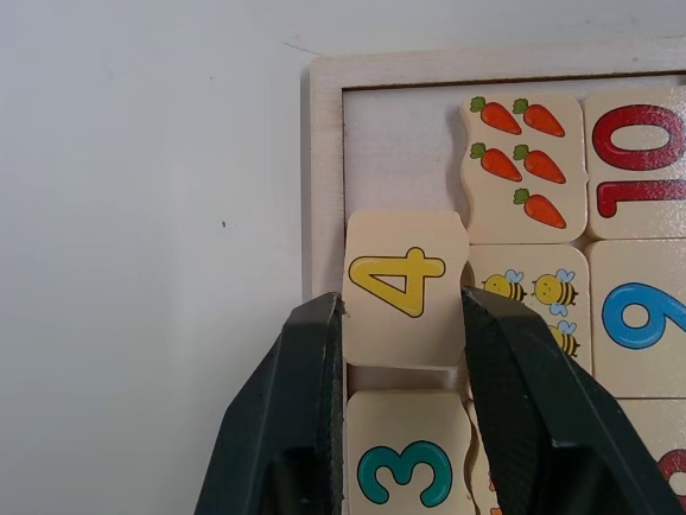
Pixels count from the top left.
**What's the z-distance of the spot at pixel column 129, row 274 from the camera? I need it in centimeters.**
roughly 12.2 centimetres

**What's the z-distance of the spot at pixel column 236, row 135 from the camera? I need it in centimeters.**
roughly 12.1 centimetres

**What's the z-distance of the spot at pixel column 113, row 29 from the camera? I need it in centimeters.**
roughly 12.8 centimetres

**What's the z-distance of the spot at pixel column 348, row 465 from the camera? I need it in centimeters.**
roughly 10.7 centimetres

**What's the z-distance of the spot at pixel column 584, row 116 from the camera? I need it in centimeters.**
roughly 10.8 centimetres

